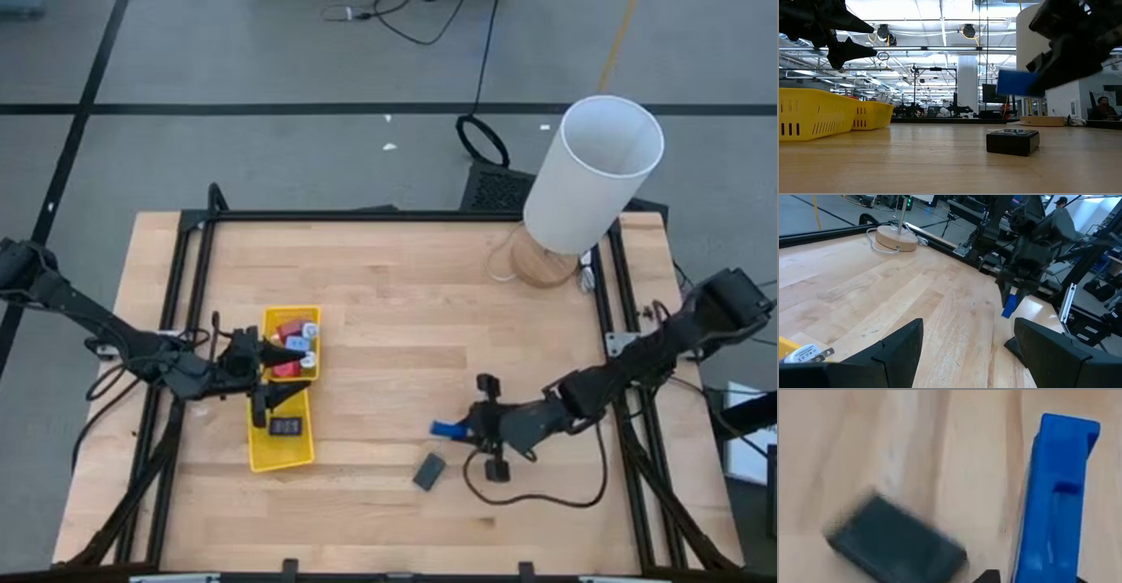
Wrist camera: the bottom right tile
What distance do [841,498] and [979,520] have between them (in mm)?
78

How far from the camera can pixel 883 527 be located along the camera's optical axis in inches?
6.88

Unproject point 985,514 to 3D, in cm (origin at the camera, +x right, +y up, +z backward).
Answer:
(1.9, -1.5, -19.0)

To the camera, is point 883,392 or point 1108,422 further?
point 883,392

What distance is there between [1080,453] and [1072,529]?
1.9cm

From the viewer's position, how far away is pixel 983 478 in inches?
8.06

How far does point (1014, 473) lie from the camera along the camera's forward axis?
0.204 meters

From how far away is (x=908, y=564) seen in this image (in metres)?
0.161

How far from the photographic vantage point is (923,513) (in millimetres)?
196

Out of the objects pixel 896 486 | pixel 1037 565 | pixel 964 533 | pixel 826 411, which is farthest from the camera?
pixel 826 411

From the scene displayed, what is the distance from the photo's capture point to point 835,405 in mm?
259

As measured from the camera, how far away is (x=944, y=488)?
0.204 meters

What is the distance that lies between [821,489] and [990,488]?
0.094 m

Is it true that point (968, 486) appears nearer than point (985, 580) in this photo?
No

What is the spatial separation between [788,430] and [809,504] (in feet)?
0.213

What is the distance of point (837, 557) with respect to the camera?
0.614 ft

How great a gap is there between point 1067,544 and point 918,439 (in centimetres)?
16.2

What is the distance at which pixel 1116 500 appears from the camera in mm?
184

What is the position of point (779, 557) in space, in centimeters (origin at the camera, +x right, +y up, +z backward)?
(-8.5, -3.6, -19.2)

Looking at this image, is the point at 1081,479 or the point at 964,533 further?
the point at 964,533

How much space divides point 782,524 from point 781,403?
101 mm

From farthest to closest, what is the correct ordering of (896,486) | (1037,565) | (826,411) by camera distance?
(826,411), (896,486), (1037,565)

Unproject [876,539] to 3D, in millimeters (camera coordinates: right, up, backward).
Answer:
(-33, -24, -171)
